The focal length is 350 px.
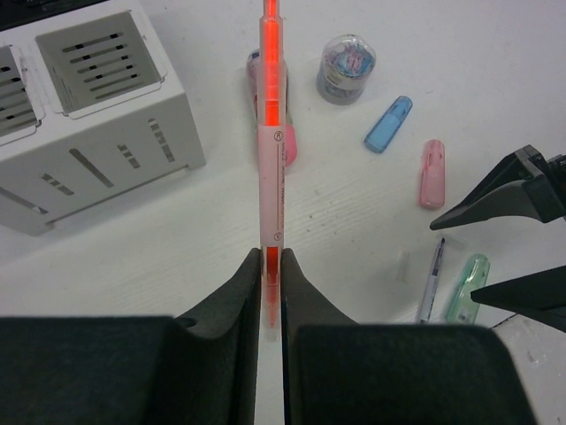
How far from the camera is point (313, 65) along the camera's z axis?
432mm

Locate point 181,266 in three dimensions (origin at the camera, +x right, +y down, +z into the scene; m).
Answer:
(-0.108, 0.053, 0.350)

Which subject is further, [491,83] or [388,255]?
[491,83]

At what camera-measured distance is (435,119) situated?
16.77 inches

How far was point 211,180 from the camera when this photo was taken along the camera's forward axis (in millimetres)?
379

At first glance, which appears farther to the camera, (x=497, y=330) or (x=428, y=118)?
(x=428, y=118)

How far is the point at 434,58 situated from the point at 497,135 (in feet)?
0.422

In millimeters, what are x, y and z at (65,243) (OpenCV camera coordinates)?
(-226, 29, 346)

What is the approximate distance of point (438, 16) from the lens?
0.473m

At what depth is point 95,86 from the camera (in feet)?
1.078

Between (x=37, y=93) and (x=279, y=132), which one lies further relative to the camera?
(x=37, y=93)

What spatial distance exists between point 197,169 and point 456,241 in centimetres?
29.9

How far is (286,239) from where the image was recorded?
0.368 metres

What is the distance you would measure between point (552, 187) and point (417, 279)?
193 mm

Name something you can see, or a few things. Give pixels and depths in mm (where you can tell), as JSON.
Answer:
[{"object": "table", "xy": [354, 221], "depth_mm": 380}, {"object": "blue capsule", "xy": [389, 124], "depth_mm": 403}, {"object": "paper clip container", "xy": [346, 66], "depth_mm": 382}, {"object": "white box", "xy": [133, 150], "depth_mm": 295}, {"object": "tube", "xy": [288, 146]}, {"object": "orange pen", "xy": [269, 133], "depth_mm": 120}]

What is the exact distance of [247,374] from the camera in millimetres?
76

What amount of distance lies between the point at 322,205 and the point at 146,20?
9.30 inches

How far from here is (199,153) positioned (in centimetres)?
35.5
